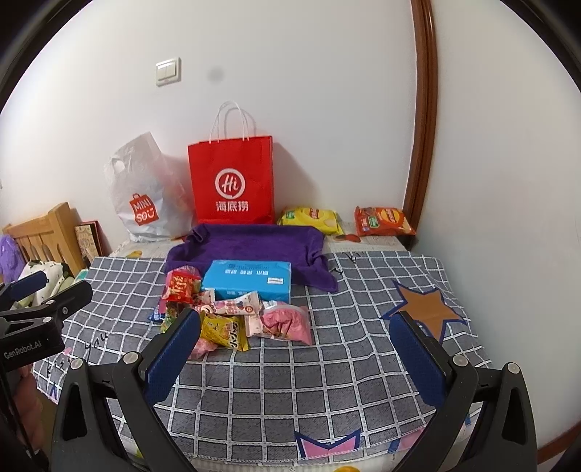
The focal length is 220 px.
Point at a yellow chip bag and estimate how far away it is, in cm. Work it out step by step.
Position in the image: (323, 220)
Opposite edges: (283, 213), (339, 224)
Size in pixels = sqrt((339 - 283)**2 + (224 - 213)**2) = 57 px
Actual size ~ 16.8 cm
Depth = focal length * actual size / size in pixels = 220 * 16.8 / 57 = 64.8 cm
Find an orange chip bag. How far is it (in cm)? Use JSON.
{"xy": [372, 220], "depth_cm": 66.1}
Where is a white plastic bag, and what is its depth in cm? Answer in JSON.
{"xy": [150, 199], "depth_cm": 52.1}
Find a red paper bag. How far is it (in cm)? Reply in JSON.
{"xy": [231, 173], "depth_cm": 54.8}
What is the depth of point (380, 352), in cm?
29.3
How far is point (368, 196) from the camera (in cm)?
71.1
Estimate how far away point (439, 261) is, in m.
0.536
